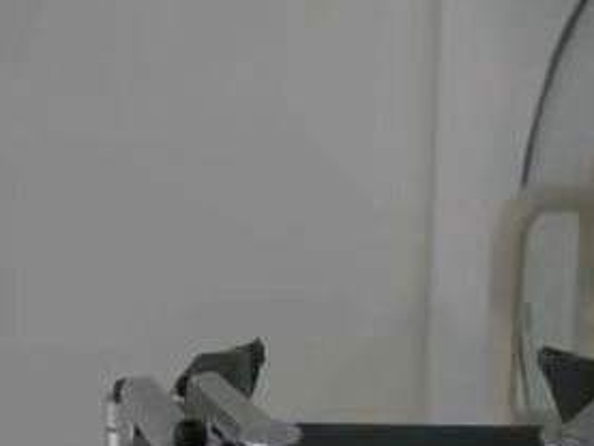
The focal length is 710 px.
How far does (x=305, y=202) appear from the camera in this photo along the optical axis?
1.872 feet

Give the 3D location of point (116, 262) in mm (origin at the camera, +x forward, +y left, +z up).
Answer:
(575, 139, -30)

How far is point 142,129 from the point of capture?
555mm

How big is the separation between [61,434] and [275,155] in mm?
283

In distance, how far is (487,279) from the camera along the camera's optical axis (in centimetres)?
44.0

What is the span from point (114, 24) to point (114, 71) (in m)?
0.035

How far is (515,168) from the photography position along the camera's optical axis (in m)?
0.388

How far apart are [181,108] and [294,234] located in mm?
133

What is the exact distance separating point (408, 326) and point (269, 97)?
22.2 centimetres

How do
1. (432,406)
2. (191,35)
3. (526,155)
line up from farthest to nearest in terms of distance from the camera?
(432,406)
(191,35)
(526,155)

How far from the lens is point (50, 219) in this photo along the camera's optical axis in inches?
22.28

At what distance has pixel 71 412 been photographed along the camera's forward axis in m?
0.596

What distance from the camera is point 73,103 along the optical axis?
1.803ft

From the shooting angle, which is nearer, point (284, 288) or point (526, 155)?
point (526, 155)

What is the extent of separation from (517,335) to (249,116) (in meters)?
0.278

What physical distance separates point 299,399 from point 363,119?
24.0cm

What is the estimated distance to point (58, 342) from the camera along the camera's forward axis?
585mm

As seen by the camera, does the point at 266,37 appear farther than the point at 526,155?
Yes

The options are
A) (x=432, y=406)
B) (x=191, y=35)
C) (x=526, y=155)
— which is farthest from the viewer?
(x=432, y=406)

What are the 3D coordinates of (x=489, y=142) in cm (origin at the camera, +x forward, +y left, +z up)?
(43.2, -12.2, 5.0)

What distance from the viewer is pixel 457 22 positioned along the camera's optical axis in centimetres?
49.3

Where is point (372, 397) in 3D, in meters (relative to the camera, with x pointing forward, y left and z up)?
(0.606, -0.066, -0.148)
